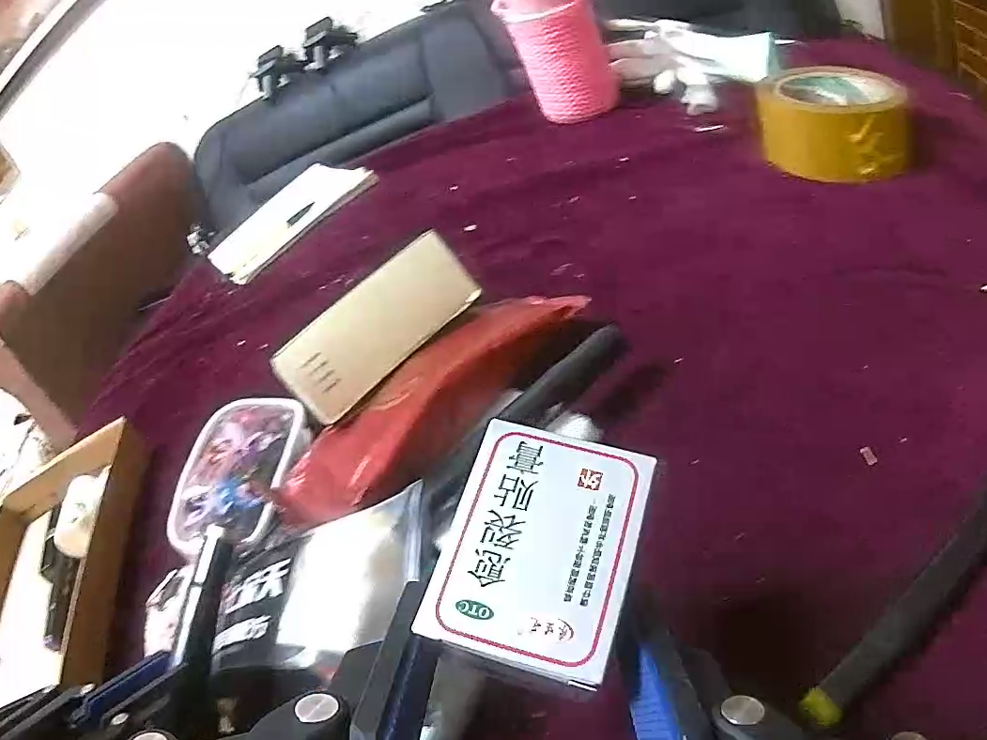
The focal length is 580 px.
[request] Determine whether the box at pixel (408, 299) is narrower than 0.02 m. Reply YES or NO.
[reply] NO
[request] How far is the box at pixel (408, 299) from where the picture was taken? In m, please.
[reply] 0.269
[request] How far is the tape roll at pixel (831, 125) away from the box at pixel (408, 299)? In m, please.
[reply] 0.274
